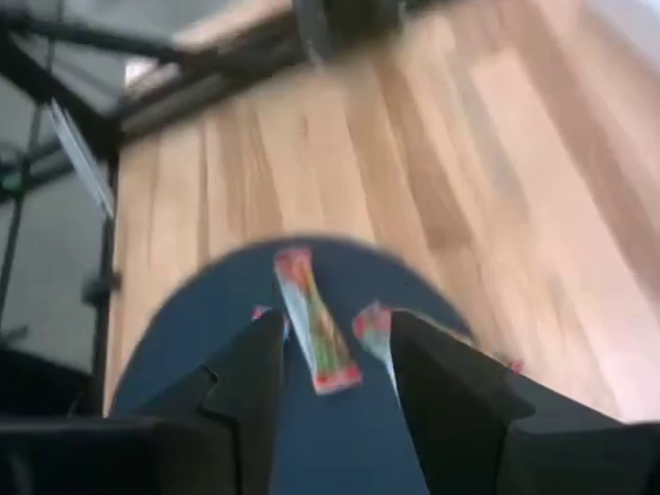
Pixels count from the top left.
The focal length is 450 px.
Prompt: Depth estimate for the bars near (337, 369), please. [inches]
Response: 14.3

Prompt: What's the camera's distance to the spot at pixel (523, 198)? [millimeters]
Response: 387

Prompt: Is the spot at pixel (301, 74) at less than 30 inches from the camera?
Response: yes

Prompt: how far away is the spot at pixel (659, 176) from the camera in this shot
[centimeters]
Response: 35.7

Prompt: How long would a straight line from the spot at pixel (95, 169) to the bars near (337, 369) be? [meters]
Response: 0.416

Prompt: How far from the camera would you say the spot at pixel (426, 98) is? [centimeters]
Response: 46.2

